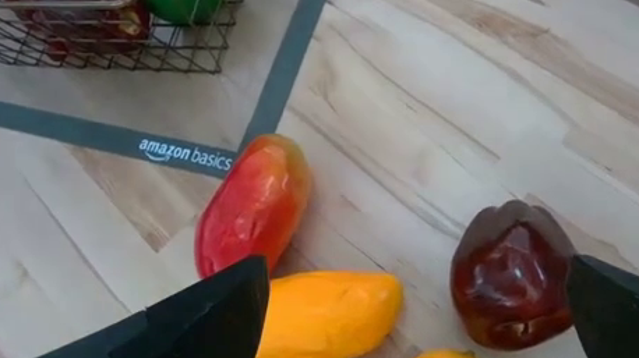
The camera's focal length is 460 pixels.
Ignoring the half of the frame that the dark red pepper at x=514, y=252 is in, which half remains to look at, left or right? Left
Which side of the gripper, from the camera's view, would an incorrect description put the dark red pepper at x=514, y=252 on, left or right? Left
